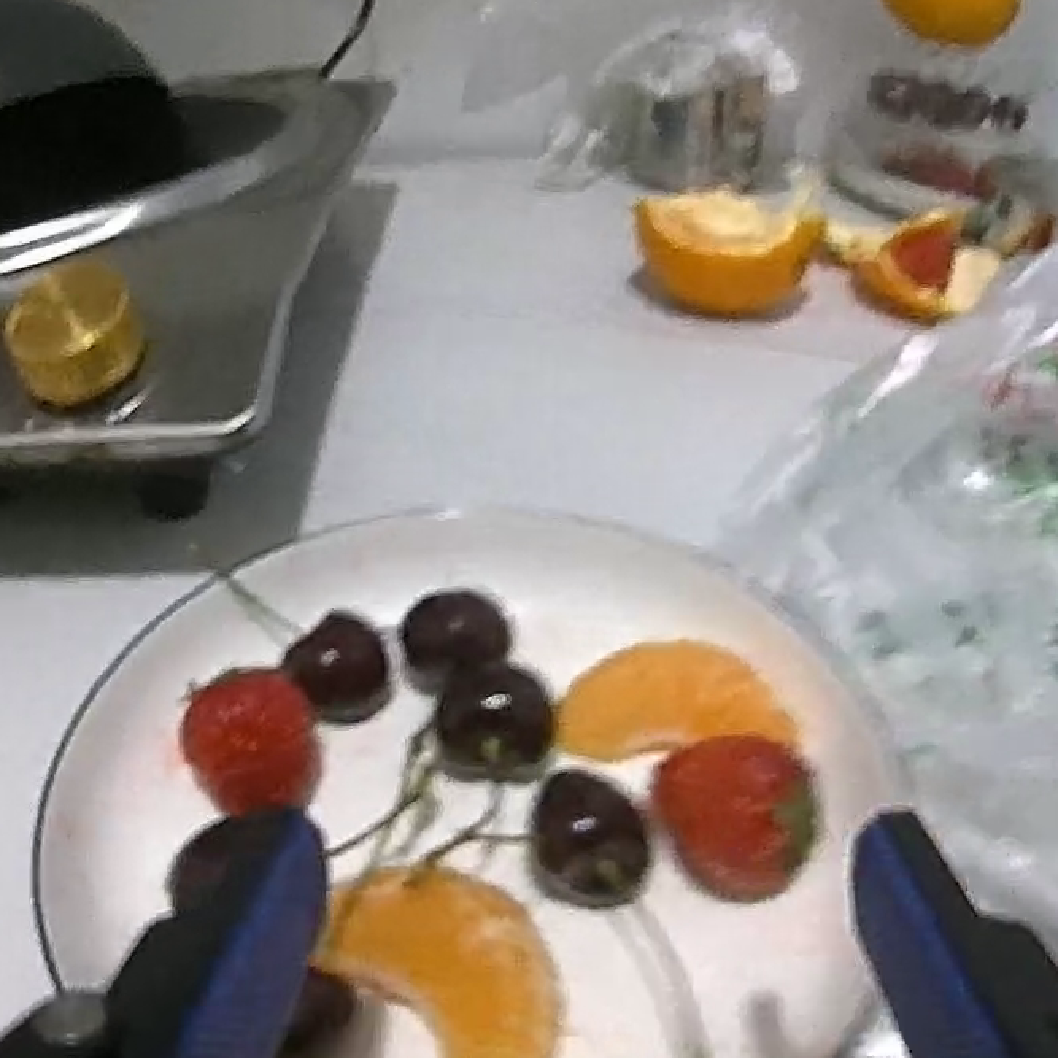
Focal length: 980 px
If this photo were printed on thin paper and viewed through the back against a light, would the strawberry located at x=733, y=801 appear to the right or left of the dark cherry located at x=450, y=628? left
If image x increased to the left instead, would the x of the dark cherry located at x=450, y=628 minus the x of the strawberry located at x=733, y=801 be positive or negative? positive
